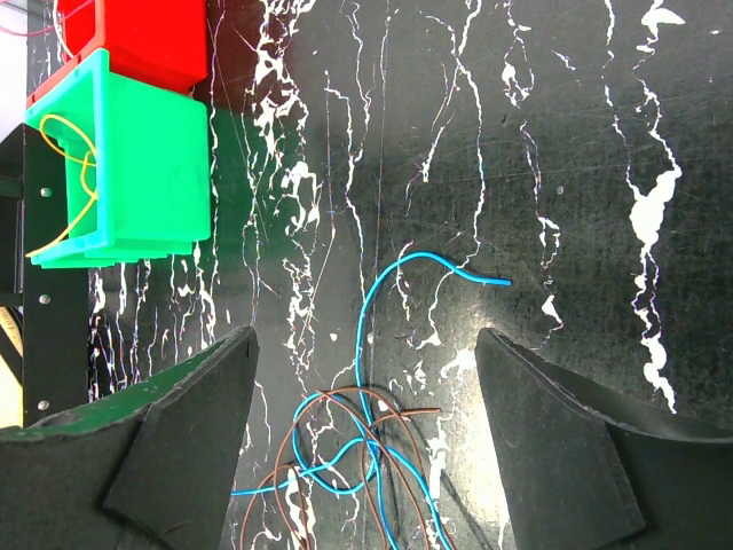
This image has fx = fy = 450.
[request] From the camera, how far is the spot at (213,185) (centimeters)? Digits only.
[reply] 33.2
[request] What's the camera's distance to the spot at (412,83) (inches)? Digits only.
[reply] 8.9
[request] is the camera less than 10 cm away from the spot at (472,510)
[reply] No
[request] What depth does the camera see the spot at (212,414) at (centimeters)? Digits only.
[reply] 10.6
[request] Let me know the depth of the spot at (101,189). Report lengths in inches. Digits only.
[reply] 10.5
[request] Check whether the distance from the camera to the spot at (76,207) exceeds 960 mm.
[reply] No
